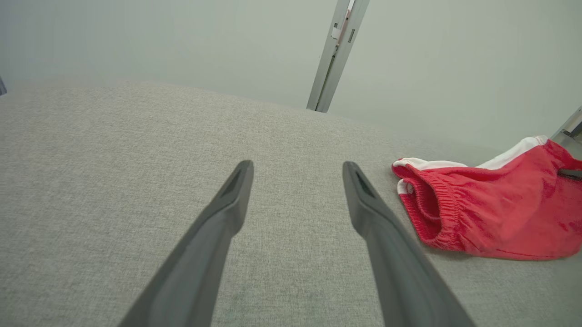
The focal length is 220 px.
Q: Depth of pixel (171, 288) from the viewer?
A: 53 millimeters
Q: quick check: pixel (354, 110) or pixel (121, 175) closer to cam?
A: Pixel (121, 175)
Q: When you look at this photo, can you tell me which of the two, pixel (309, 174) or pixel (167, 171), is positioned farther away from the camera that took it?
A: Pixel (309, 174)
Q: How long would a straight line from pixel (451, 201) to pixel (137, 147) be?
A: 322 millimeters
